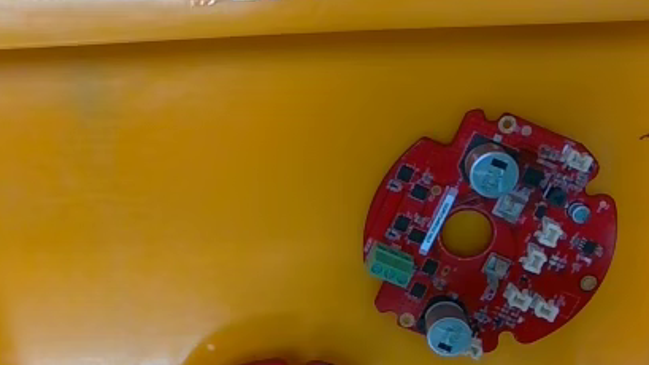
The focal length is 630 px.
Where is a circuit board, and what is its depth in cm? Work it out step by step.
Position in the image: (548, 249)
Endpoints: (380, 188), (602, 281)
Apparent span = √((602 - 380)² + (281 - 188)²) = 241 px
True span ≈ 9.1 cm
Depth = focal length · true span / apparent span = 630 · 9.1 / 241 = 23.8 cm
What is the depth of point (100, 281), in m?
0.244
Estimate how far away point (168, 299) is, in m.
0.248
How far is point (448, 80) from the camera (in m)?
0.218
